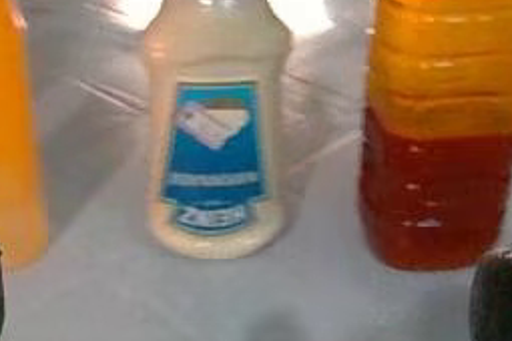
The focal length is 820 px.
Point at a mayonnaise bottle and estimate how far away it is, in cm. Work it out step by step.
Position in the image: (213, 45)
Edges: (151, 84), (280, 84)
Span in the image = 280 − 151 = 129 px
Physical span ≈ 5.1 cm
Distance = focal length × physical span / span in the image = 820 × 5.1 / 129 = 32.4 cm
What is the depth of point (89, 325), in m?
0.324
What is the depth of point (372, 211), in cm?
34.5
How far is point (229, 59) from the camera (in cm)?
30.8
